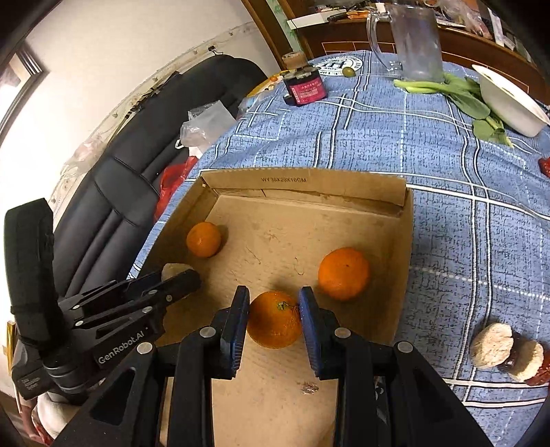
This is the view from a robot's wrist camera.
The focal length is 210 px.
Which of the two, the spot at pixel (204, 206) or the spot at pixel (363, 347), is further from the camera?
spot at pixel (204, 206)
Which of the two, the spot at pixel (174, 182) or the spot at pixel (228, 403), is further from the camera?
spot at pixel (174, 182)
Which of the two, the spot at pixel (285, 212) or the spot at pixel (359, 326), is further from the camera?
spot at pixel (285, 212)
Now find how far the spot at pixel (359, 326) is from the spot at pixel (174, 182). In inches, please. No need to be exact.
25
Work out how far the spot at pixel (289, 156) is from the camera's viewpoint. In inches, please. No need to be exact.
8
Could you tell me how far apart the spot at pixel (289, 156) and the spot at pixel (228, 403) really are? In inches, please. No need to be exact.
9
